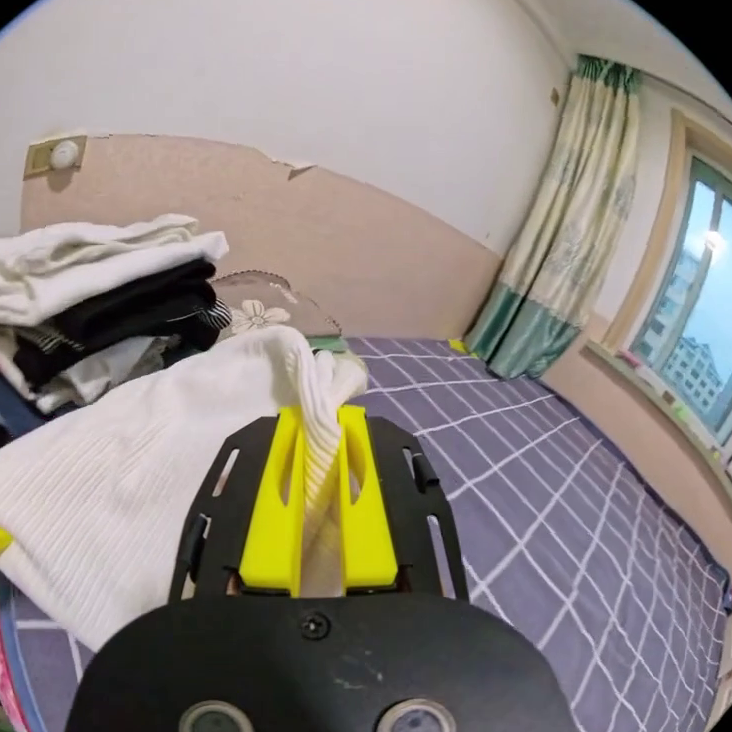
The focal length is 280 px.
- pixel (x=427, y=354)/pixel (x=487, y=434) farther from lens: Pixel (x=427, y=354)
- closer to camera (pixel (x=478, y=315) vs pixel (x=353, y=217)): Pixel (x=353, y=217)
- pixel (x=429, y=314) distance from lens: 144 cm
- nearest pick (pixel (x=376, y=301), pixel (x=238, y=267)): Pixel (x=238, y=267)
